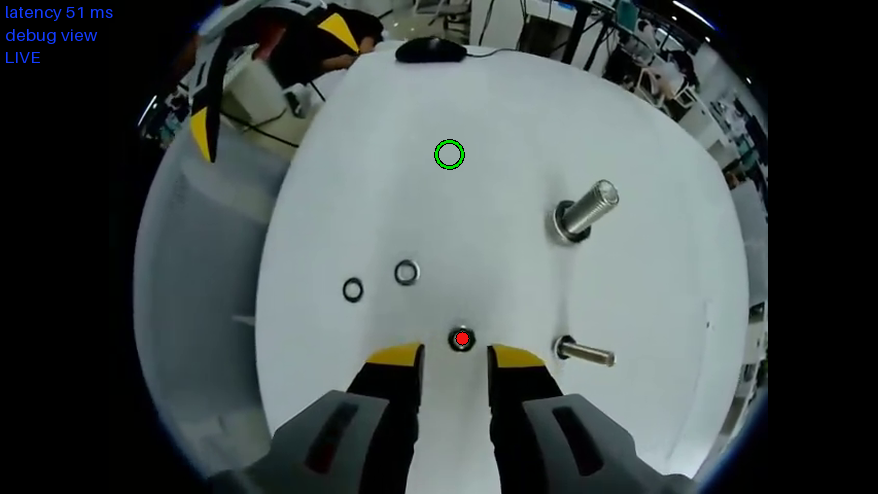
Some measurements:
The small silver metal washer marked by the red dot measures 0.018 meters across.
